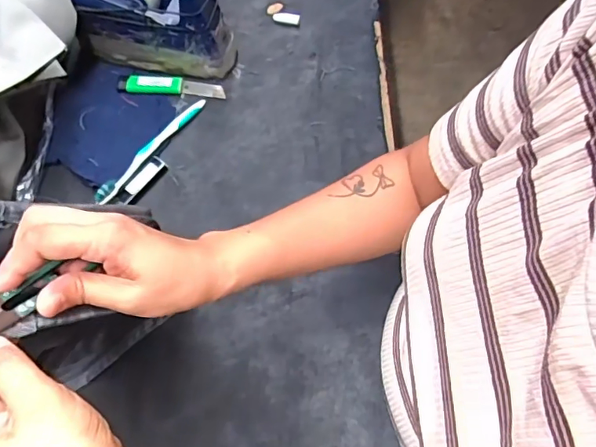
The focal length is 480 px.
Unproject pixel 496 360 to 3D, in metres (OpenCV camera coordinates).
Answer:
(0.103, 0.071, 0.247)

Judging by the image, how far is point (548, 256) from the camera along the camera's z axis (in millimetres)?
225

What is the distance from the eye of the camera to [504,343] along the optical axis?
0.24 metres

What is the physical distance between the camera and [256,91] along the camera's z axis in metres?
0.61

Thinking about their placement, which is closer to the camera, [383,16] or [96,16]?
[96,16]

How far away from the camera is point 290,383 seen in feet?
1.54

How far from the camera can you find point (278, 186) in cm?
54.8

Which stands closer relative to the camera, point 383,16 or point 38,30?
point 38,30

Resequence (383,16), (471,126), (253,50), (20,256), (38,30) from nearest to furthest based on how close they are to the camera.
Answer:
(20,256), (471,126), (38,30), (253,50), (383,16)

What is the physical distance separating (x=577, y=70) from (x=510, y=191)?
6.4cm

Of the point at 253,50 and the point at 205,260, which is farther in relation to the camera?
the point at 253,50

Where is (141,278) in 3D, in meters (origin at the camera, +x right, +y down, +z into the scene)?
(-0.094, 0.033, 0.286)

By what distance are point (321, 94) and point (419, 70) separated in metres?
1.12

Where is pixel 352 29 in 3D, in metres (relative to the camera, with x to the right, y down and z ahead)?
(0.073, -0.261, 0.642)

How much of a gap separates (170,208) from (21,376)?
1.060ft

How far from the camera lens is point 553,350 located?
209mm

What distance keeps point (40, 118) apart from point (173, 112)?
15.8 cm

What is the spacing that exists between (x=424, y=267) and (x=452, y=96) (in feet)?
4.55

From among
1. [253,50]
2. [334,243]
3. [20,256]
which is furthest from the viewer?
[253,50]

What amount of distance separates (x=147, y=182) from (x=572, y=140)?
0.45m

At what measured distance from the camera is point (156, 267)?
289 millimetres

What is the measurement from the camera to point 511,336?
0.792 feet

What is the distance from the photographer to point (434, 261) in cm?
29.0
